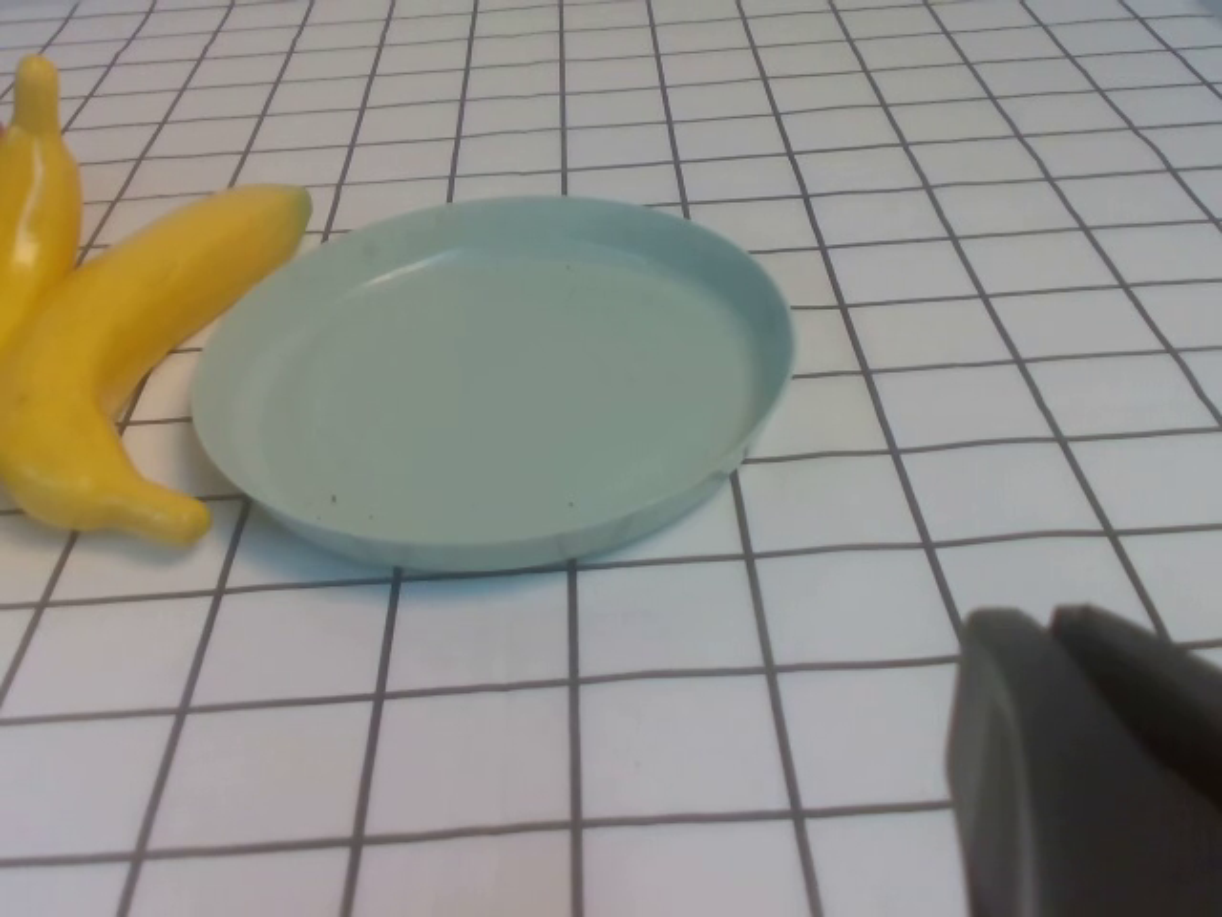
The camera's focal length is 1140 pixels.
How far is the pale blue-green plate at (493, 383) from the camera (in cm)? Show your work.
Physical size ≈ 18.2 cm
Opposite edges: (196, 418), (791, 352)
Size in pixels = √((791 - 196)² + (418 - 352)²) = 599 px
Depth = focal length · physical size / size in pixels = 1140 · 18.2 / 599 = 34.6 cm
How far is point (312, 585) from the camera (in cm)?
30.9
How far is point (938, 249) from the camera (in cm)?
43.3
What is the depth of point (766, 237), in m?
0.443
